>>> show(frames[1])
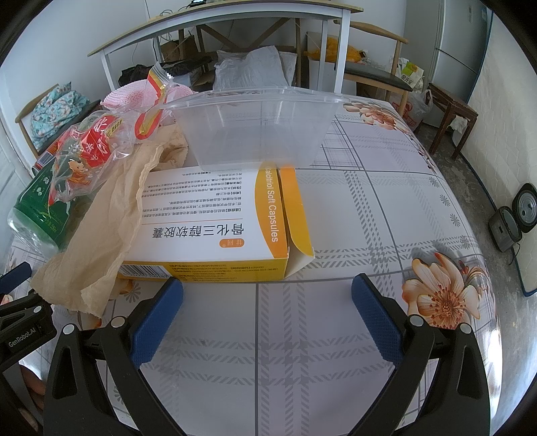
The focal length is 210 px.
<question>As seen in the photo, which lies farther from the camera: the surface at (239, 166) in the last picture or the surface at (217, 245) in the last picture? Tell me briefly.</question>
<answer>Farther: the surface at (239, 166) in the last picture</answer>
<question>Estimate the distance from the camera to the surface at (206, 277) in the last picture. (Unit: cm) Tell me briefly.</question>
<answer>That's 11.1 cm.</answer>
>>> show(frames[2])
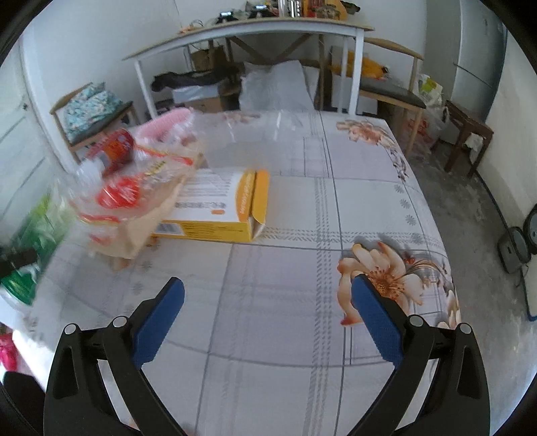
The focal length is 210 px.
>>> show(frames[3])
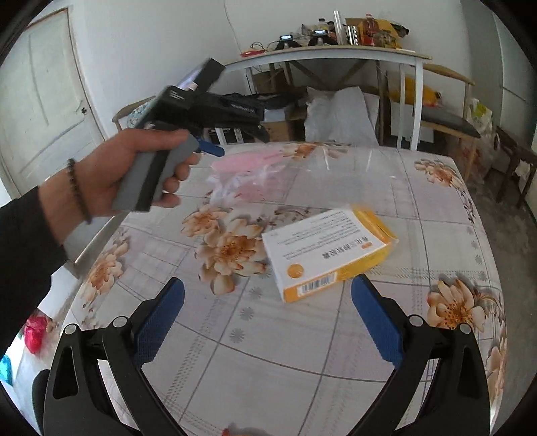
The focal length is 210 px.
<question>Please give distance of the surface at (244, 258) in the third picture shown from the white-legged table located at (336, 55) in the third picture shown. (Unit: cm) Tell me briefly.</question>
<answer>87.6 cm or so.</answer>
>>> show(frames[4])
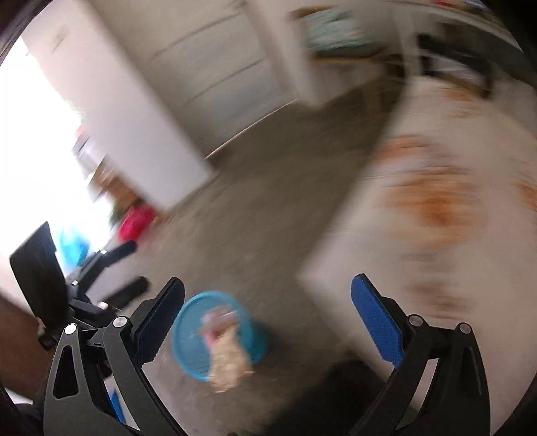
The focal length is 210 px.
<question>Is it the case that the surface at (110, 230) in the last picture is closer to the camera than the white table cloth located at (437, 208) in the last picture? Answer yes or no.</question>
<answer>No.</answer>
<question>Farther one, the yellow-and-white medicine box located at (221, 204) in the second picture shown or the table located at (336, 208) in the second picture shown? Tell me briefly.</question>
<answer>The table, by depth.</answer>
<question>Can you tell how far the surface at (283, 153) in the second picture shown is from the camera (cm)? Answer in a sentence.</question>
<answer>The surface at (283, 153) in the second picture shown sits about 27.9 cm away.</answer>
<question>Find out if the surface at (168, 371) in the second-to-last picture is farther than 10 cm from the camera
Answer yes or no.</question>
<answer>Yes.</answer>
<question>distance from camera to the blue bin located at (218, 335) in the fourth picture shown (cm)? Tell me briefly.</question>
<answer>49.7 cm.</answer>
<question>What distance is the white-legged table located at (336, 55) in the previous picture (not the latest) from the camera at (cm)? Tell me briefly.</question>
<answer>61.3 cm or so.</answer>
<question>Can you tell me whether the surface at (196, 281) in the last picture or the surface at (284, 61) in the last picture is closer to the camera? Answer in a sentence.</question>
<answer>Pretty sure it's the surface at (196, 281) in the last picture.</answer>
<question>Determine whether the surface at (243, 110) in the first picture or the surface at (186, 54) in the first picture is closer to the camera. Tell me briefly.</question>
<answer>The surface at (243, 110) in the first picture is closer.</answer>
